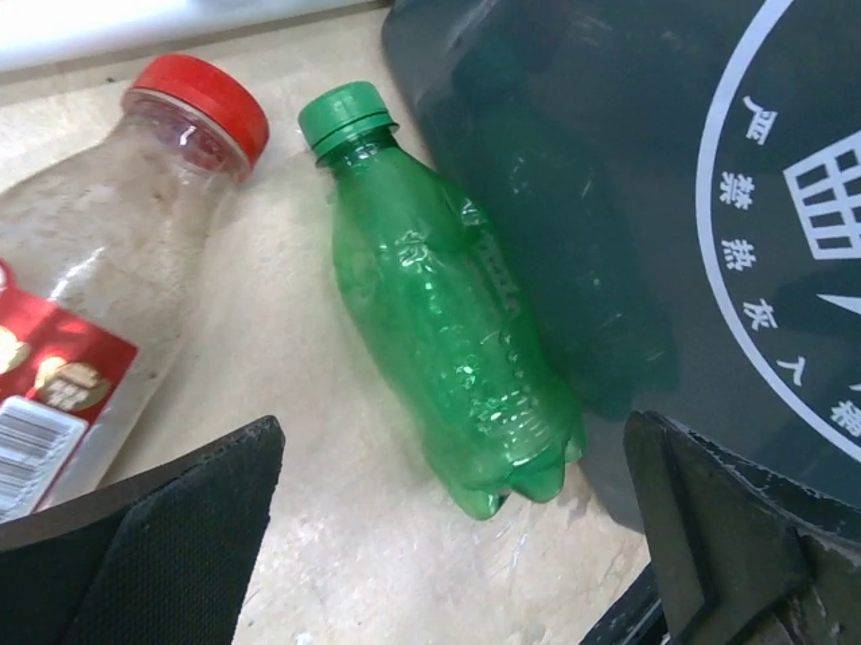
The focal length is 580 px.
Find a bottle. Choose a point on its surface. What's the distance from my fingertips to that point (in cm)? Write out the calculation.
Where the fingertips would meet: pixel (464, 421), depth ≈ 14.8 cm
Bottle: pixel (428, 288), depth ≈ 19.5 cm
Ahead = object depth - fingertip depth = 19.5 - 14.8 = 4.7 cm
Right of the fingertips ≈ -1.4 cm
Down from the fingertips ≈ -3.7 cm
Distance = sqrt(ahead^2 + right^2 + down^2) = sqrt(4.7^2 + (-1.4)^2 + (-3.7)^2) = 6.1 cm
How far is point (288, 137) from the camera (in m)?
0.221
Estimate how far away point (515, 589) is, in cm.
26.3
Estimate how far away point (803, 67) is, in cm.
11.4
